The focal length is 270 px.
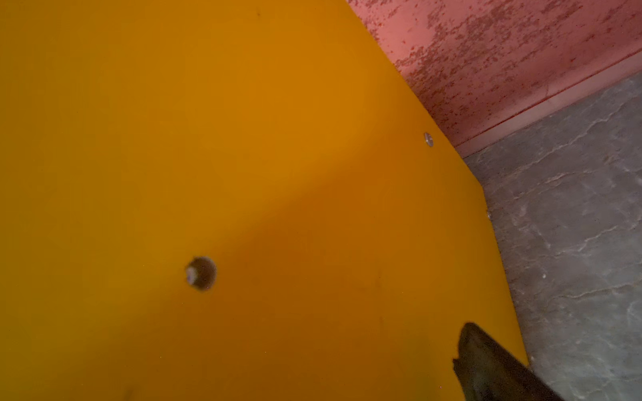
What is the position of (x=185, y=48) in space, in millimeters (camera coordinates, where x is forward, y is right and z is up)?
(66, -34, 36)

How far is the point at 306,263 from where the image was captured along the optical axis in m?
0.075

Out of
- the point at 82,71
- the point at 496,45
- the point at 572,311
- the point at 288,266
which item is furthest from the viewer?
the point at 496,45

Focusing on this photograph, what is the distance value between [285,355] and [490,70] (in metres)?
0.320

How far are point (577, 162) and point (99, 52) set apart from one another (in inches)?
13.26

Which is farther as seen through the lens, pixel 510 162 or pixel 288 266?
pixel 510 162

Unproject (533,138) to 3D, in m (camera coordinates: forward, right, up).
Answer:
(0.277, 0.221, 0.061)

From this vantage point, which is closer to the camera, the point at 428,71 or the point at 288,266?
the point at 288,266

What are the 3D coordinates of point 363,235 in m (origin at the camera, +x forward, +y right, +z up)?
(0.099, 0.016, -0.012)

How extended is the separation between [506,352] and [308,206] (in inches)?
2.70

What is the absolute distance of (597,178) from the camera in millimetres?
229

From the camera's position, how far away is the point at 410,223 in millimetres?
131

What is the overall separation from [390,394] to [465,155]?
32.0 cm

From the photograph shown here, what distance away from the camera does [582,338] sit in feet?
0.660

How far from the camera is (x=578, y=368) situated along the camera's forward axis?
0.198 meters

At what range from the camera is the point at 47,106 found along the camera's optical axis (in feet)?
0.142

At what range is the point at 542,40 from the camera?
0.249 meters

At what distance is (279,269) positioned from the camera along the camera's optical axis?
0.068 metres

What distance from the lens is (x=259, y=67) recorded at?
0.273 ft

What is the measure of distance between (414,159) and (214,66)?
0.402ft

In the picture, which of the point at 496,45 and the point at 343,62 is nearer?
the point at 343,62

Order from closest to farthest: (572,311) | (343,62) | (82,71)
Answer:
1. (82,71)
2. (343,62)
3. (572,311)
